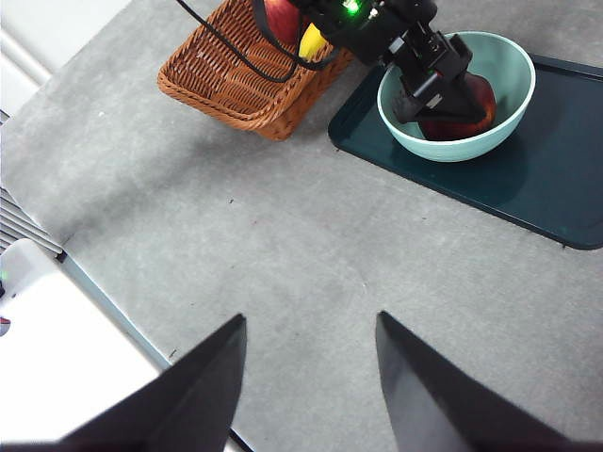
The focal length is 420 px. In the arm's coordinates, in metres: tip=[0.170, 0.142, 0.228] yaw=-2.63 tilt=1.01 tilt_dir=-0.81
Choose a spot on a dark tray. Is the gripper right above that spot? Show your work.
Dark tray: pixel (539, 181)
Spot straight below the gripper: (422, 431)
Offset right in the image ≈ 0.118 m
Offset up in the image ≈ 0.173 m
Image right, in the arm's axes = (cos(yaw), sin(yaw)) = (cos(-2.63), sin(-2.63)) = (-0.872, -0.490)
Image up, in the arm's axes = (-sin(yaw), cos(yaw)) = (0.490, -0.872)
Move = offset right × image right + offset up × image up = 0.118 × (-0.872, -0.490) + 0.173 × (0.490, -0.872) = (-0.018, -0.209) m
Goal = tip + move = (0.170, 0.142) + (-0.018, -0.209) = (0.152, -0.067) m
Distance to move = √((-0.018)² + (-0.209)²) = 0.210 m
Lined up (within 0.02 m)? 0.210 ≥ 0.02, so no
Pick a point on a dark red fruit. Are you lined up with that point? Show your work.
Dark red fruit: pixel (436, 131)
Spot straight below the gripper: (422, 431)
Offset right in the image ≈ 0.051 m
Offset up in the image ≈ 0.223 m
Image right, in the arm's axes = (cos(yaw), sin(yaw)) = (cos(-2.63), sin(-2.63)) = (-0.872, -0.490)
Image up, in the arm's axes = (-sin(yaw), cos(yaw)) = (0.490, -0.872)
Move = offset right × image right + offset up × image up = 0.051 × (-0.872, -0.490) + 0.223 × (0.490, -0.872) = (0.065, -0.219) m
Goal = tip + move = (0.170, 0.142) + (0.065, -0.219) = (0.235, -0.077) m
Distance to move = √(0.065² + (-0.219)²) = 0.228 m
Lined up (within 0.02 m)? 0.228 ≥ 0.02, so no
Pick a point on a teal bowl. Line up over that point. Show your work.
Teal bowl: pixel (501, 61)
Spot straight below the gripper: (422, 431)
Offset right in the image ≈ 0.111 m
Offset up in the image ≈ 0.262 m
Image right, in the arm's axes = (cos(yaw), sin(yaw)) = (cos(-2.63), sin(-2.63)) = (-0.872, -0.490)
Image up, in the arm's axes = (-sin(yaw), cos(yaw)) = (0.490, -0.872)
Move = offset right × image right + offset up × image up = 0.111 × (-0.872, -0.490) + 0.262 × (0.490, -0.872) = (0.032, -0.283) m
Goal = tip + move = (0.170, 0.142) + (0.032, -0.283) = (0.202, -0.141) m
Distance to move = √(0.032² + (-0.283)²) = 0.285 m
Lined up before moving (within 0.02 m)? 0.285 ≥ 0.02, so no
